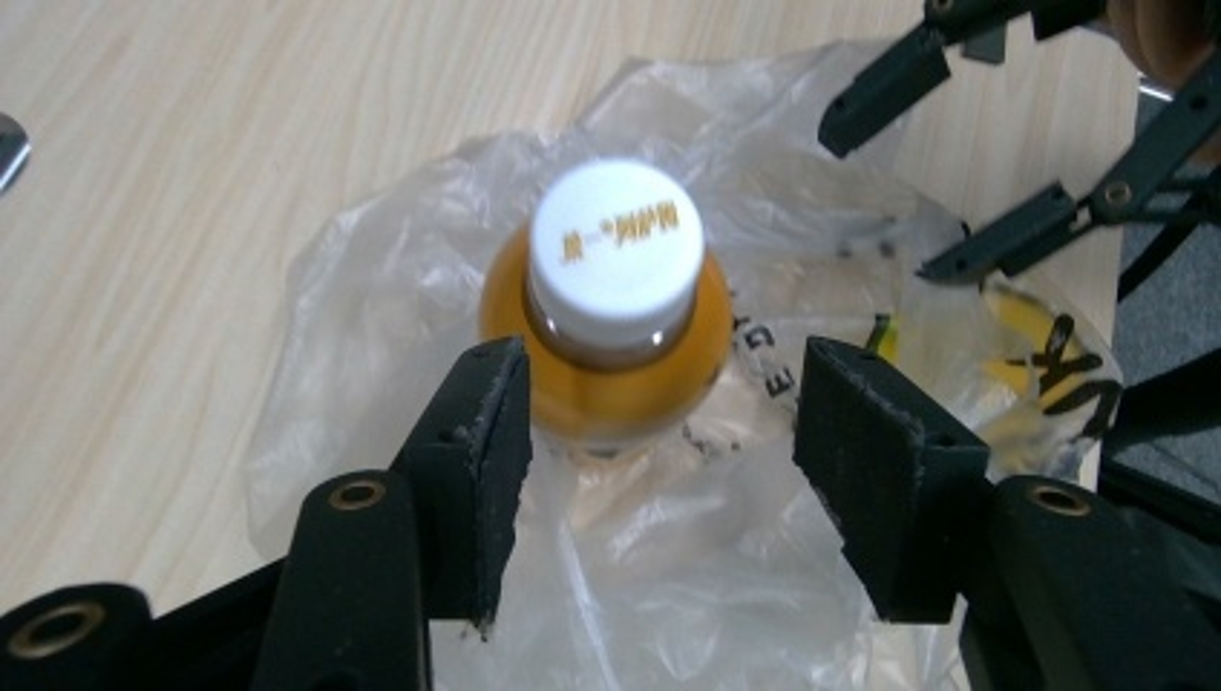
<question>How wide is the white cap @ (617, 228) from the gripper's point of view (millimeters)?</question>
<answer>Around 28 mm.</answer>
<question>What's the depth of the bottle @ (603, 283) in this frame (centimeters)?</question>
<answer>Around 10.2 cm.</answer>
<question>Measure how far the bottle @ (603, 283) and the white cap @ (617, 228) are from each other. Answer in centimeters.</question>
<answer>Around 1.0 cm.</answer>
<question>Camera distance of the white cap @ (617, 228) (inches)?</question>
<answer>Around 4.1 in.</answer>
